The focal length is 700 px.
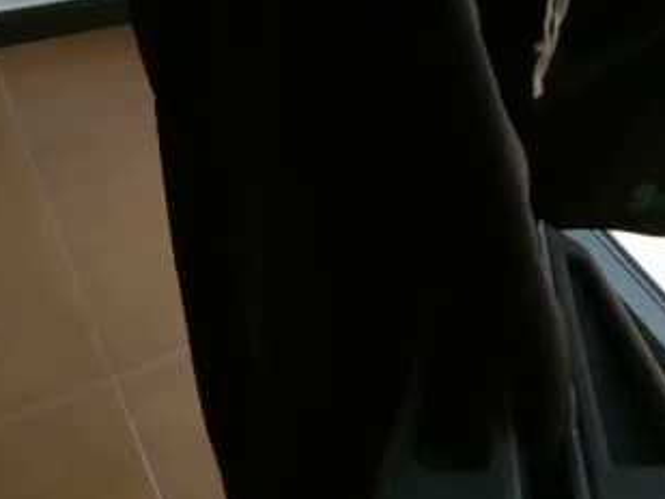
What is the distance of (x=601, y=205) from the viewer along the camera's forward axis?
716 mm

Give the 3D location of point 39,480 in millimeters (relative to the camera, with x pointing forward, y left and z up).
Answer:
(1203, 461, -376)

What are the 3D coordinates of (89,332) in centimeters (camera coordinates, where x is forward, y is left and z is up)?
(139.5, 44.1, -15.8)

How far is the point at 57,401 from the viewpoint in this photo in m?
1.30

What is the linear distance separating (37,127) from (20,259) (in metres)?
0.40

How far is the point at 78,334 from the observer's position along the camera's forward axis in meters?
1.39

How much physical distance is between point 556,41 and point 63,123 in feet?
4.74

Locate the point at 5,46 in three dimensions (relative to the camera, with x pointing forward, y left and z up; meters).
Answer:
(1.977, 0.814, 0.516)

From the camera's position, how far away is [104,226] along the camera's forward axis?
61.85 inches

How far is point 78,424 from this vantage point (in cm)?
126.7

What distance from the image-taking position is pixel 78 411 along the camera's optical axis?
4.219 ft

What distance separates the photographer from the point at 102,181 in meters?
1.66

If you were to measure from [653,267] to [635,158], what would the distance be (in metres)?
0.99

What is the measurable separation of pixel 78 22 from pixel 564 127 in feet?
5.47

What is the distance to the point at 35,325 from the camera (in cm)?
140.0

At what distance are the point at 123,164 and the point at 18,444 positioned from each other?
69.0cm

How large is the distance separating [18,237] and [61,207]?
0.11 m

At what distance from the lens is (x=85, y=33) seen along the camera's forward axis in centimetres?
203.8
